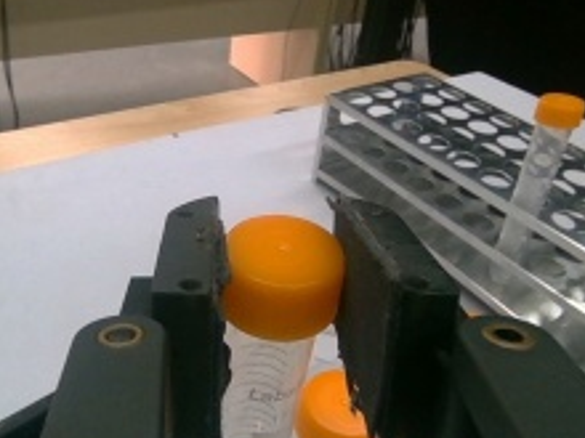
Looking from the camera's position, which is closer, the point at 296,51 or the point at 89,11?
the point at 89,11

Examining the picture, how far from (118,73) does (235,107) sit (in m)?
1.911

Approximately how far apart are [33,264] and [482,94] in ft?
1.660

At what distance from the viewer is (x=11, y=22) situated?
1.429 m

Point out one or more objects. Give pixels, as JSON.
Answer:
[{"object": "orange-capped clear plastic tube", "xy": [280, 277]}]

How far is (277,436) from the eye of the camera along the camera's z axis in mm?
117

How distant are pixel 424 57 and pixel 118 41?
33.83 inches

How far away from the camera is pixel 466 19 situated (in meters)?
1.509

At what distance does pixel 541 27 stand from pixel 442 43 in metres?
0.300

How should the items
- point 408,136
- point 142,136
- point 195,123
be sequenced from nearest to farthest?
point 408,136
point 142,136
point 195,123

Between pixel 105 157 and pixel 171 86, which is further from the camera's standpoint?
pixel 171 86

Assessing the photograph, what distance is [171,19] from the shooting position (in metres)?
1.665

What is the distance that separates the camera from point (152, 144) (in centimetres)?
47.4

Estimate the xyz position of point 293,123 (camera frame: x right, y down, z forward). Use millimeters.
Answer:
(0, -88, 540)

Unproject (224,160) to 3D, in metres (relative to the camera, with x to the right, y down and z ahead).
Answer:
(-0.056, -0.047, 0.468)

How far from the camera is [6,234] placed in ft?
1.165

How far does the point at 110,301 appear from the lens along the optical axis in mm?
322

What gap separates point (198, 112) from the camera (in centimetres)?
58.1
